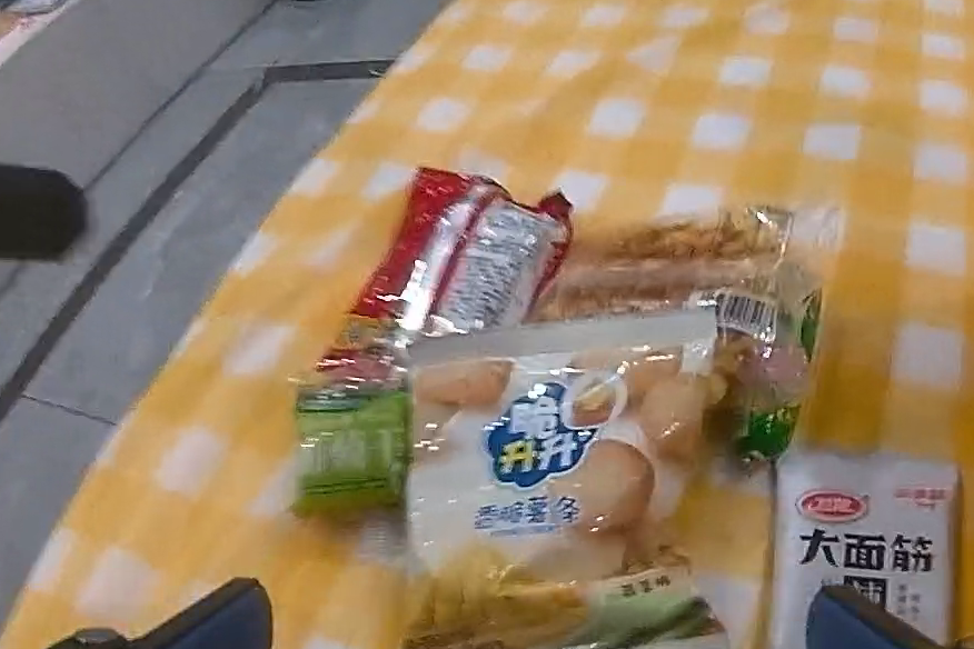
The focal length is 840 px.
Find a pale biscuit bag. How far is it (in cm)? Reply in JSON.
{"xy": [557, 442], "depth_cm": 25.4}
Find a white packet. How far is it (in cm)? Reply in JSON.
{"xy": [873, 523], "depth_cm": 25.1}
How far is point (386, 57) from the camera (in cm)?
137.5
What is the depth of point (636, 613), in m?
0.228
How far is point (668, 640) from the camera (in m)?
0.226
